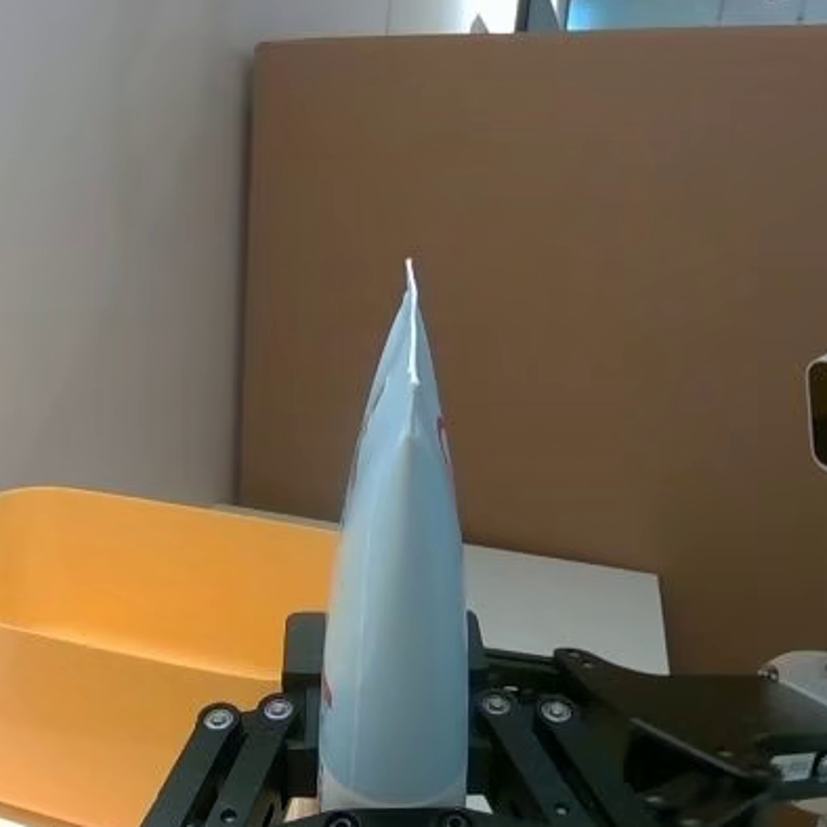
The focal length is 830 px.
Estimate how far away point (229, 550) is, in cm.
57.7
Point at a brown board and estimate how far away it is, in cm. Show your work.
Position in the image: (628, 292)
Opposite edges: (630, 34), (630, 567)
Apparent size = 567 - 34 = 533 px
Actual size ≈ 50.8 cm
Distance = focal length × actual size / apparent size = 830 × 50.8 / 533 = 79.1 cm
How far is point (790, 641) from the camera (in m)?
0.817
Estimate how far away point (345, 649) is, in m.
0.141
